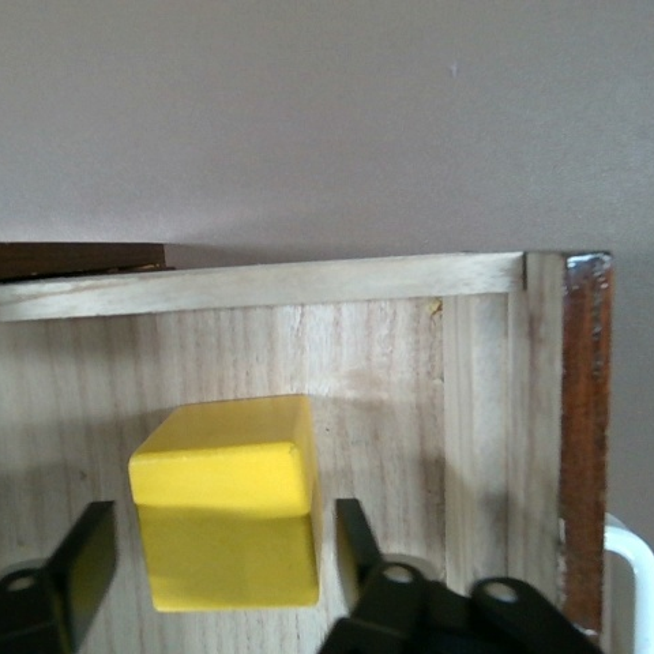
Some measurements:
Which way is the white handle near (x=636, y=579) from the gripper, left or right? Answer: Right.
